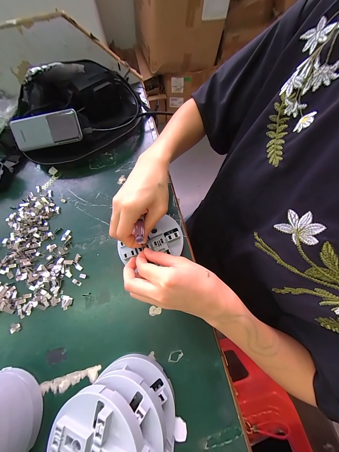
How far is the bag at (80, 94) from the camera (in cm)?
34.8
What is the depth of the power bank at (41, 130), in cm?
32.7
